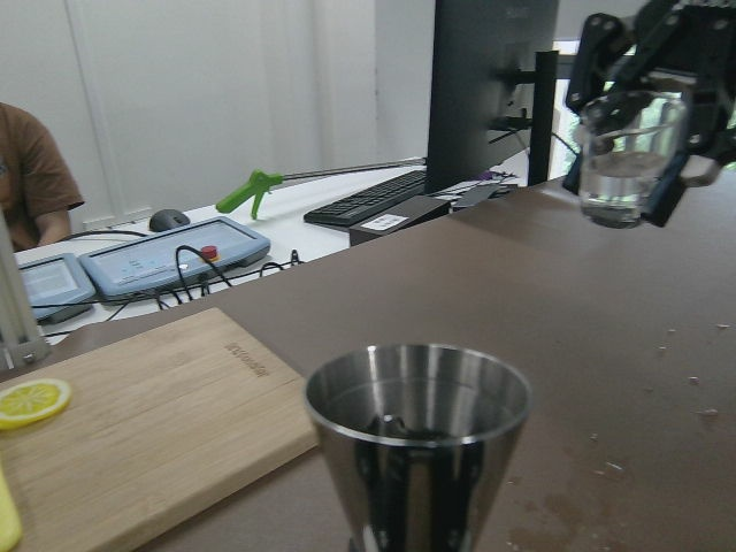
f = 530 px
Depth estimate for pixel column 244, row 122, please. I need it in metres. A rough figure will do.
2.68m
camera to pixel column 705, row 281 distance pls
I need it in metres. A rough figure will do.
0.62m
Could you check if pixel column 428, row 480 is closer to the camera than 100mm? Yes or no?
no
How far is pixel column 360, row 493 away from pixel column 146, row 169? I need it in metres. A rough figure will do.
2.55m
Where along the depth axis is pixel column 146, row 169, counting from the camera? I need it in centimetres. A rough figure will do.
244cm
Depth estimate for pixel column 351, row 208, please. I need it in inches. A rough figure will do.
46in
